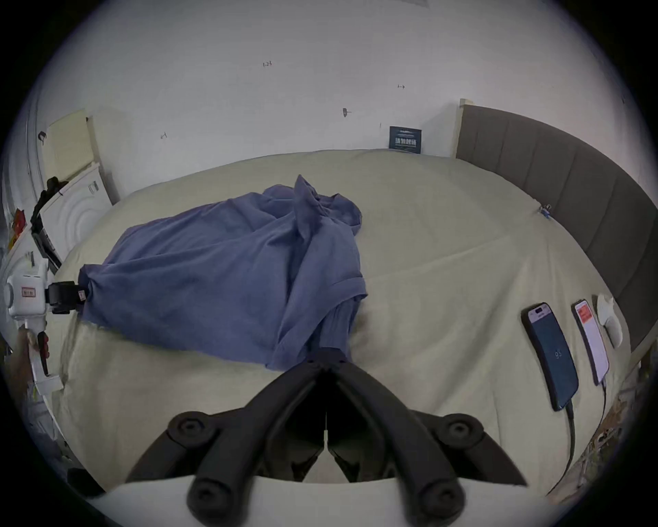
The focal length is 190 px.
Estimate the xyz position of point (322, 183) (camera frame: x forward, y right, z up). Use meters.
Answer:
(0.443, -0.015, 0.194)

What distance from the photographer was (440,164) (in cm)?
60.7

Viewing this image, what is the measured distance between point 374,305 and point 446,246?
15.8cm

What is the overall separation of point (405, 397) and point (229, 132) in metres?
1.108

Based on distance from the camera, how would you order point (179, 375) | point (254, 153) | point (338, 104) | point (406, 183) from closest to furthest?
point (179, 375) < point (406, 183) < point (338, 104) < point (254, 153)

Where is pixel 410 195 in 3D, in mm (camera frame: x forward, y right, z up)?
(382, 176, 148)

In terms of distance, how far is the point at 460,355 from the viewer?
14.6 cm

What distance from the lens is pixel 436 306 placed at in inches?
7.37

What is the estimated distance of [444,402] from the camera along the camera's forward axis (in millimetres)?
118

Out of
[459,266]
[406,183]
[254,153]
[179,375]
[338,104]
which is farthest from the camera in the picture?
[254,153]

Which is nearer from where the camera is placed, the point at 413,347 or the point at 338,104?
the point at 413,347

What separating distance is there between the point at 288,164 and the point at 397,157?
414 millimetres

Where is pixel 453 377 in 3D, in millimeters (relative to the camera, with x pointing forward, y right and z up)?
(132, 112, -102)

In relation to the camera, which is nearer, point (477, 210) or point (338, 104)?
point (477, 210)

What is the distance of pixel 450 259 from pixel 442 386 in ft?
0.555

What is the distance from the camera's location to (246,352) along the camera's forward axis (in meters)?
0.153

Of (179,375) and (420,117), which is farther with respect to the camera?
(420,117)

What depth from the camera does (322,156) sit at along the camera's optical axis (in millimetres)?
690

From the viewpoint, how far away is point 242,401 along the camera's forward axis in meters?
0.126

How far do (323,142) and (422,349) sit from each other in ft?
3.112

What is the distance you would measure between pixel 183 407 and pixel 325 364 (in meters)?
0.160

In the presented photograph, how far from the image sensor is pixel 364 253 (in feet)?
0.821

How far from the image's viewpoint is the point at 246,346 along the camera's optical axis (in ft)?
0.509
